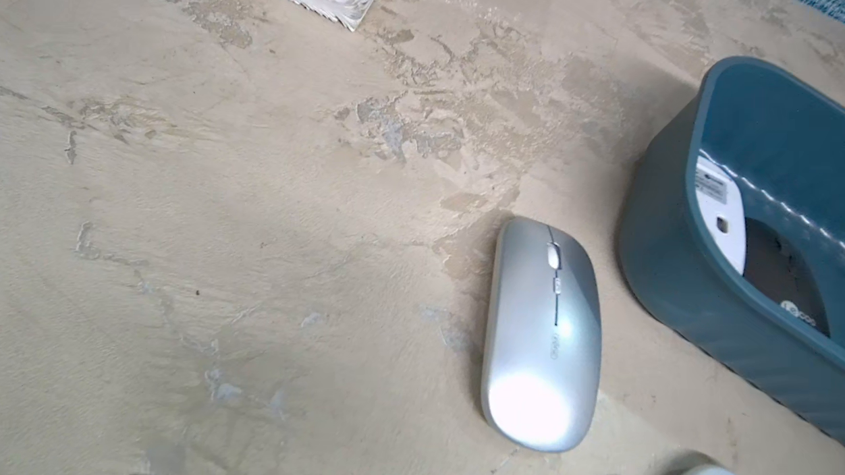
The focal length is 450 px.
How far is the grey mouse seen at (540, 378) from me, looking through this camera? Its depth is about 19.9cm.
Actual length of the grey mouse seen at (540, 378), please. Approximately 10.3cm.
